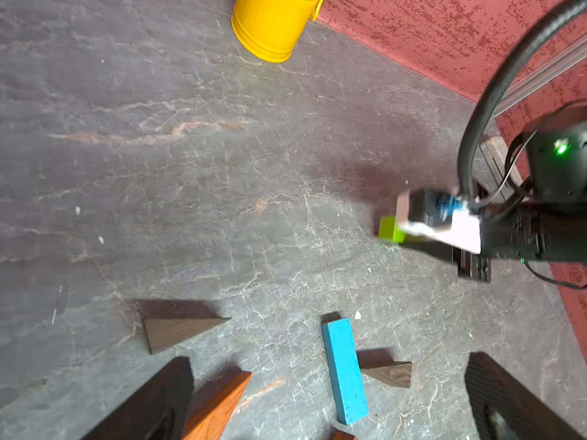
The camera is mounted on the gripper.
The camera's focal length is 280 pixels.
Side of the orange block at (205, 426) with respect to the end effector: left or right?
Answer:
Left, that's it.
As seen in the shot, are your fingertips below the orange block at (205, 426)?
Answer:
No.
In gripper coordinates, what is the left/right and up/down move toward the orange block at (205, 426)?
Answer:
The gripper should go 90 mm left and 135 mm down.
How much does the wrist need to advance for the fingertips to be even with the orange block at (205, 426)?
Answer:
53 mm from the fingertips.
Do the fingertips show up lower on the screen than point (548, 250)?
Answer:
Yes.
